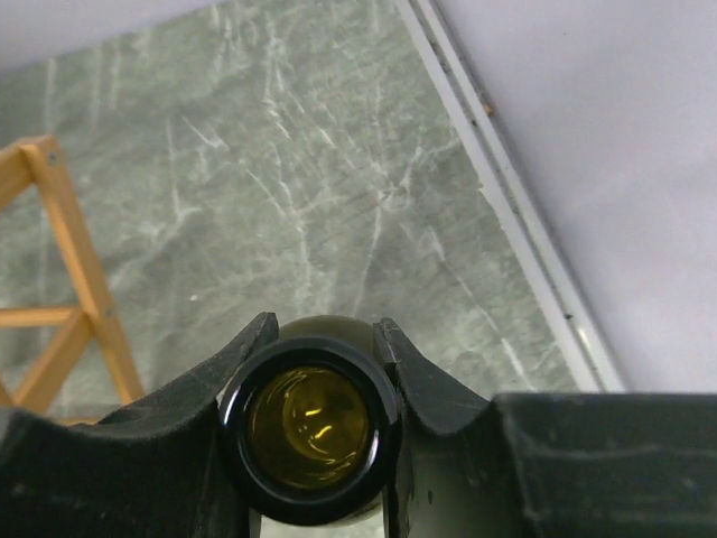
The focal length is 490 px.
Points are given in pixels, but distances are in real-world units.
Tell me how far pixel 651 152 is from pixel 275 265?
0.919ft

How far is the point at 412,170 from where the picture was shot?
0.425 meters

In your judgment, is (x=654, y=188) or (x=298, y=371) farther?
(x=654, y=188)

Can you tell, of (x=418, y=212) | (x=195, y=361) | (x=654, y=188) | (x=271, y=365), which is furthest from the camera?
(x=418, y=212)

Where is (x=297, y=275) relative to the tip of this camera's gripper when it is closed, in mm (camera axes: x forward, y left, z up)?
(256, 42, 13)

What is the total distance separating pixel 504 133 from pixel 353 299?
207mm

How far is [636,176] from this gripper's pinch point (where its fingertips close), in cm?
27.0

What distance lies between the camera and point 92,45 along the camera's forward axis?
454mm

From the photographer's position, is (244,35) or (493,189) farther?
(244,35)

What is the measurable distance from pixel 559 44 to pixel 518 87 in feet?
0.238

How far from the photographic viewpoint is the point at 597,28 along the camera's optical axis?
0.305 metres

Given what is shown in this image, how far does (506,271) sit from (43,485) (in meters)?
0.402

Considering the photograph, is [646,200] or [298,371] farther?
[646,200]

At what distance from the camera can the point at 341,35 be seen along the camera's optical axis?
456 millimetres

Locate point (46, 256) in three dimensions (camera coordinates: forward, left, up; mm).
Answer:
(407, 268, 11)

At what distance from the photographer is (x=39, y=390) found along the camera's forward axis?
0.818 ft

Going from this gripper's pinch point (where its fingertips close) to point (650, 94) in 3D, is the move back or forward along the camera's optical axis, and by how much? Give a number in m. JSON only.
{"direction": "forward", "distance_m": 0.137}

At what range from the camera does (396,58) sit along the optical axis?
0.451 m

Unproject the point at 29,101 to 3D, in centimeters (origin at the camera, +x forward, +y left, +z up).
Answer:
(44.0, 30.6, 15.6)

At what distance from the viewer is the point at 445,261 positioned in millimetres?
407

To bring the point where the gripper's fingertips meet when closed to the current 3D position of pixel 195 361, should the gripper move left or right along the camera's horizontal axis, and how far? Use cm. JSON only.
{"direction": "left", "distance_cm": 12.2}

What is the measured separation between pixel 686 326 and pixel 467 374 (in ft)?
0.501

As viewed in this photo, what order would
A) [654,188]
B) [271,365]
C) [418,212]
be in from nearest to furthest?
[271,365] < [654,188] < [418,212]

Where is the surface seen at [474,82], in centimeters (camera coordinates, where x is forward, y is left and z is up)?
(45.1, -10.7, 17.3)

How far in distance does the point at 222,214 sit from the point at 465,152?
0.719 feet

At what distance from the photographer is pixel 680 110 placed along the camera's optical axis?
0.885ft

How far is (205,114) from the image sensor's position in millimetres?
437
